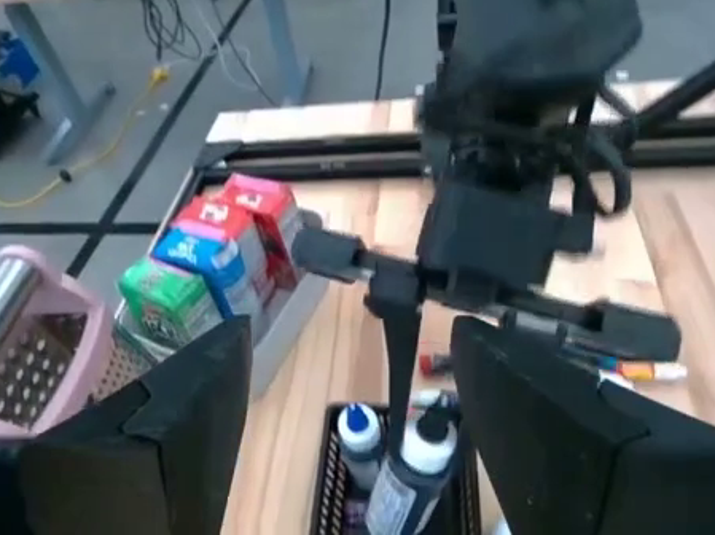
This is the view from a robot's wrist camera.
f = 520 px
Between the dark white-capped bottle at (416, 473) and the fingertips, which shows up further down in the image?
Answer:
The dark white-capped bottle at (416, 473).
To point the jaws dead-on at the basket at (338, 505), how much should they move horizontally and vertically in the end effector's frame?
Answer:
12 millimetres to the right, 260 millimetres down.
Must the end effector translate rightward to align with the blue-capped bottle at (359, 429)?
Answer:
Yep.
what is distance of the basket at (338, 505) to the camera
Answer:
393 millimetres.
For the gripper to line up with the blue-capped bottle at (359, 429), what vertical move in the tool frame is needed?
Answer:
173 millimetres down.
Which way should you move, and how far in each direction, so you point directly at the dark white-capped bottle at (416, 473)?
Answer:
54 millimetres to the right, 174 millimetres down.
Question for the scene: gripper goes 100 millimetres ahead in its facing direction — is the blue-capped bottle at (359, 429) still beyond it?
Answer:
Yep.
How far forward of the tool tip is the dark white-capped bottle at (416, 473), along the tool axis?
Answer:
148 millimetres.
